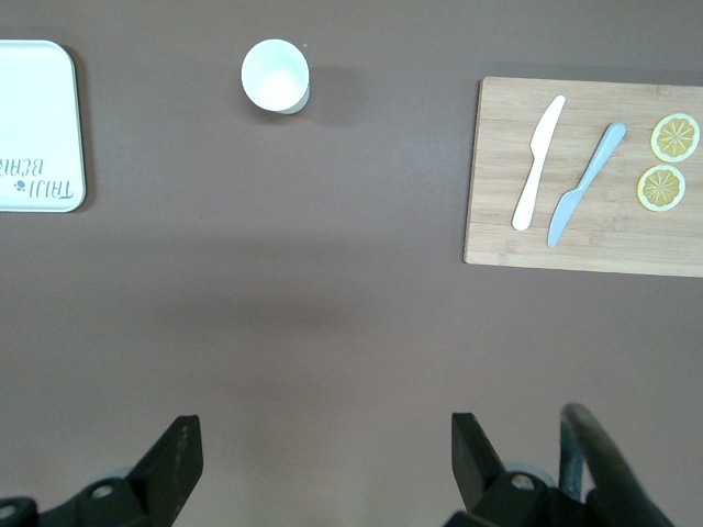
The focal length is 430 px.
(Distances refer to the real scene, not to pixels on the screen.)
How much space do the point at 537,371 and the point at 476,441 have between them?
53.6 centimetres

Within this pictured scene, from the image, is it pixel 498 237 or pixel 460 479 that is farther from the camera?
pixel 498 237

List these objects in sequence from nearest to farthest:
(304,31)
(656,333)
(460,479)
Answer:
(460,479) < (304,31) < (656,333)

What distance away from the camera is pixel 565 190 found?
545 mm

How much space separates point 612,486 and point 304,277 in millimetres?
517

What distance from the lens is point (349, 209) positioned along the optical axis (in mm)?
575

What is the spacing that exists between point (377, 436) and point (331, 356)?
14.2 centimetres

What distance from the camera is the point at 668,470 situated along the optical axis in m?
0.619

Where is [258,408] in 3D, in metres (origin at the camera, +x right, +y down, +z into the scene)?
(-0.142, 0.213, 0.629)

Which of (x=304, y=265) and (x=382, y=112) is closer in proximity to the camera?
(x=382, y=112)

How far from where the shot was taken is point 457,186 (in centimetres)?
56.4

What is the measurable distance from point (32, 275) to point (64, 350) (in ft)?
0.392

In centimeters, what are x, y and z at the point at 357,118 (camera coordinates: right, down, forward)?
(0.4, -19.3, 55.6)

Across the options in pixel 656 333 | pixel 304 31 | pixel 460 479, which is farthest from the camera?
pixel 656 333

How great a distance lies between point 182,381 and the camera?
24.65 inches

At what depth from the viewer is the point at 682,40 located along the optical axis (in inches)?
20.59

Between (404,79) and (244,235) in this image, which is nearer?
(404,79)

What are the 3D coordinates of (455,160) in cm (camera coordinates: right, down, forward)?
(13.3, -13.8, 55.9)

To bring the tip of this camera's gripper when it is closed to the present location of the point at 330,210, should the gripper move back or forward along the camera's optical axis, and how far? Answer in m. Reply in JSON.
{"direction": "forward", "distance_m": 0.412}

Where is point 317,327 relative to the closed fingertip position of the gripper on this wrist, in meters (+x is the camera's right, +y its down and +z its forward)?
(-0.040, 0.029, 0.440)

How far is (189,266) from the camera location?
0.597 m

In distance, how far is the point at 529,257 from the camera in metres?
0.563

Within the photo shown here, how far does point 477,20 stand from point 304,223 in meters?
0.339

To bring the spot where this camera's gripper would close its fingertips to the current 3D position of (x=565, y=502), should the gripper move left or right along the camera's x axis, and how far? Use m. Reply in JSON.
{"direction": "right", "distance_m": 0.062}

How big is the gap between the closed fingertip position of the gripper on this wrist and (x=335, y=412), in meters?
0.487

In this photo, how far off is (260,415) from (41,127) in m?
0.503

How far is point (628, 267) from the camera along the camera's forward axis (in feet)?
1.842
